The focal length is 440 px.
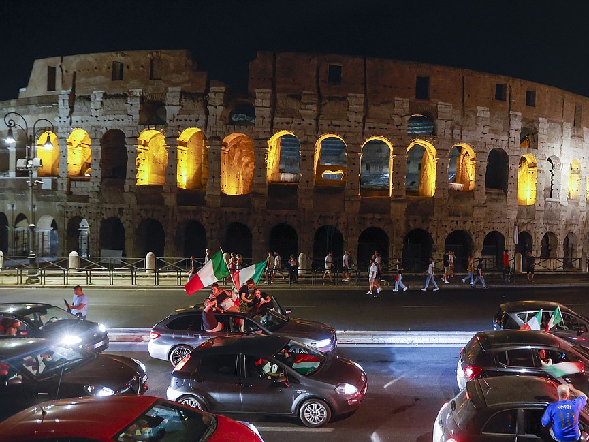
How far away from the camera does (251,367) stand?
7.44m

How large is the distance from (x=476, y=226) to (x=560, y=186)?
27.2 ft

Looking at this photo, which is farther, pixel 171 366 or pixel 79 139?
pixel 79 139

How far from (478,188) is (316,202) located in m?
10.8

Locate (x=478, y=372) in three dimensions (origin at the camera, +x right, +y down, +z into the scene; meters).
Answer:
(3.32, 2.74, 7.88)

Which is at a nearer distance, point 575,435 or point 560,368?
point 575,435

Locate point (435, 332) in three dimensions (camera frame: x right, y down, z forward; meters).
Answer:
(4.13, 3.25, 12.79)

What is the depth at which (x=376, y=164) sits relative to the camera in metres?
35.5

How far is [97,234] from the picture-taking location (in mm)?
28650

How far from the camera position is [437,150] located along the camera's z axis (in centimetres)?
2804

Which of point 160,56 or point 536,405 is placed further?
point 160,56

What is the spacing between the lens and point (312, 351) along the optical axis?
8154 mm

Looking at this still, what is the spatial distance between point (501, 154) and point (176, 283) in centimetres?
2426

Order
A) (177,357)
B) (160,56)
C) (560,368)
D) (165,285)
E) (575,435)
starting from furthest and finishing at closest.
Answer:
(160,56), (165,285), (177,357), (560,368), (575,435)

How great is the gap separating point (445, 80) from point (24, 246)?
105 ft

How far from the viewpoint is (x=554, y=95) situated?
3070cm

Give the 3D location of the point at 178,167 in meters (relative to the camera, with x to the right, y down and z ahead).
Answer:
(-7.37, -3.41, 27.76)

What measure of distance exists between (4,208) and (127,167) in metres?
11.9

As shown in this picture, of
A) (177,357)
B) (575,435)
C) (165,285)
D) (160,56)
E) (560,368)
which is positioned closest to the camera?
(575,435)

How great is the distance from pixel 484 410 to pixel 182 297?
51.3 ft

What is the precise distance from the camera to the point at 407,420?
7.51 meters

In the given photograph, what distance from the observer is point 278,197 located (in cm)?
2747

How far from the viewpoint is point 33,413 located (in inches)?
196
